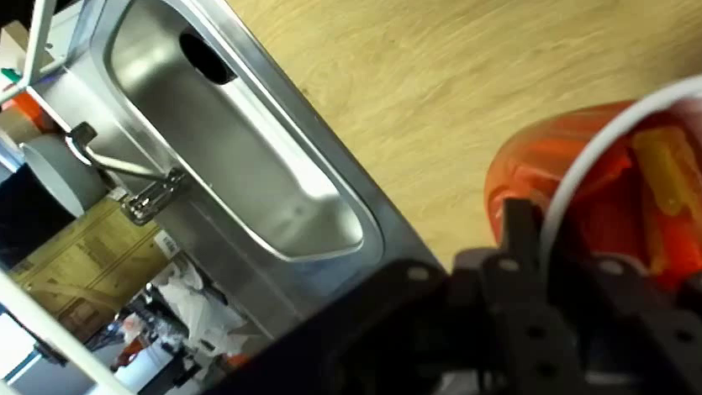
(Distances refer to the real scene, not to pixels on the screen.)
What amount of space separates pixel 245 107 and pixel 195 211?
259 millimetres

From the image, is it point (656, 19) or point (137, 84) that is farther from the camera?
point (137, 84)

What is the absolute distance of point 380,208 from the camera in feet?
2.348

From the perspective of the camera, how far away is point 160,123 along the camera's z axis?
103.1cm

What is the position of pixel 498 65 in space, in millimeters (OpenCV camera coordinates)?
(108, -96, 438)

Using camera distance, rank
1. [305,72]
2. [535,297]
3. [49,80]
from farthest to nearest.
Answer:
[49,80] > [305,72] > [535,297]

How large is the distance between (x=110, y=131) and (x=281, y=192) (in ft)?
1.112

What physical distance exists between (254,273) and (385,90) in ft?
2.581

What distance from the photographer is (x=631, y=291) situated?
0.374 ft

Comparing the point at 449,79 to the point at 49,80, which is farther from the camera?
the point at 49,80

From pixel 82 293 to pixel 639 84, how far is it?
4.159ft

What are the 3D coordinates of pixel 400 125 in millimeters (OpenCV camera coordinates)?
(46, -66, 563)

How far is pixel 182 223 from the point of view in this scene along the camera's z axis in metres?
1.310

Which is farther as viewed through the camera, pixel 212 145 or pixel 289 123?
pixel 212 145

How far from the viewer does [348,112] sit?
599 millimetres

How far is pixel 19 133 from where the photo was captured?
137.9cm

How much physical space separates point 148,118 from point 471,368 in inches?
38.24

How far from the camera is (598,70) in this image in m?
0.388

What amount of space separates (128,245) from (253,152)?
18.54 inches

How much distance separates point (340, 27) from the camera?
0.519m

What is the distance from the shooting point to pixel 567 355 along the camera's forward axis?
9.1cm

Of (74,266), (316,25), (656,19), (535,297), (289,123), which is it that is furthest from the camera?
(74,266)

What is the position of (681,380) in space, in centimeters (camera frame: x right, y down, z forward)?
(4.7, 2.6, 8.4)
